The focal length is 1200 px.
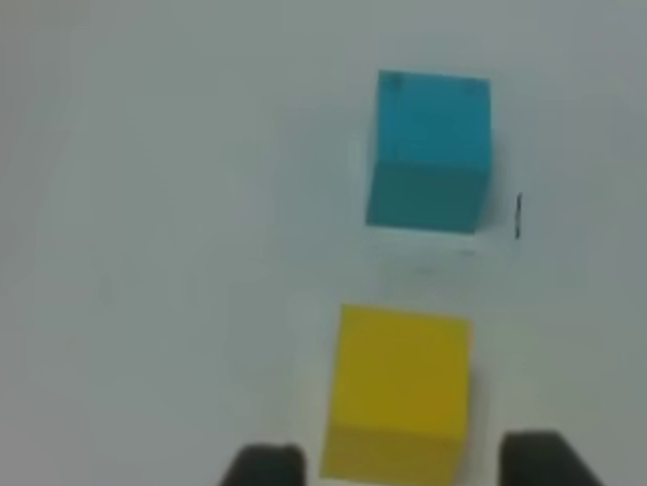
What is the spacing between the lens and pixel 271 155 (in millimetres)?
450

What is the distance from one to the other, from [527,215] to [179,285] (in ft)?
0.424

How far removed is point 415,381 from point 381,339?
0.055 feet

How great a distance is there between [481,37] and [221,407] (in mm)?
200

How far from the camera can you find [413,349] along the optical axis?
0.365 m

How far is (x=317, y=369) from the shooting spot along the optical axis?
0.397m

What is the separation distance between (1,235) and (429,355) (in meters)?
0.159

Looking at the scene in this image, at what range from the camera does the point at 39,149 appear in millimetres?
446

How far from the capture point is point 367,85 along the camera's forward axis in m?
0.474

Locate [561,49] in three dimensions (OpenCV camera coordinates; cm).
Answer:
(9.8, -8.0, 49.2)

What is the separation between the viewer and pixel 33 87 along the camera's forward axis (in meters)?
0.465

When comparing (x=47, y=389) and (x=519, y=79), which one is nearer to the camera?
(x=47, y=389)

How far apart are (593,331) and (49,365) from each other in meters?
0.182

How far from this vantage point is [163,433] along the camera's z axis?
0.380 meters

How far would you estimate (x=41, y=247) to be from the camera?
420mm

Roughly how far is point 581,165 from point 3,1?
24.2cm

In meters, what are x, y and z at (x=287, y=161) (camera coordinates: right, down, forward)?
(-0.013, -0.031, 0.449)

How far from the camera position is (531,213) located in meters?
0.440

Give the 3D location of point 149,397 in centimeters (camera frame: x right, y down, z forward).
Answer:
(-5.5, 4.9, 38.7)

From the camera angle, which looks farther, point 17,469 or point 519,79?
point 519,79
